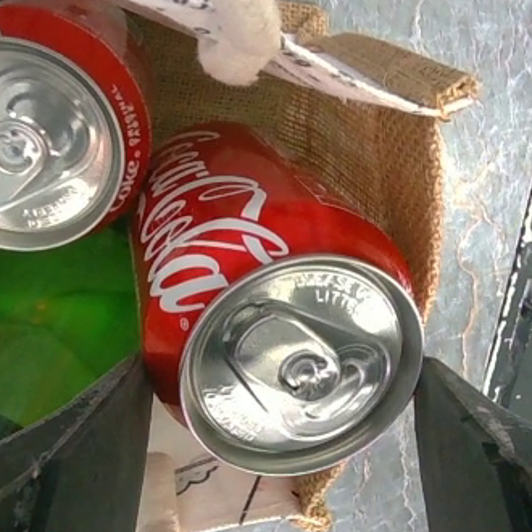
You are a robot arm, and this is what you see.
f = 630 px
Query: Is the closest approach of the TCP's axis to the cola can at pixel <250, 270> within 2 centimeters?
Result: No
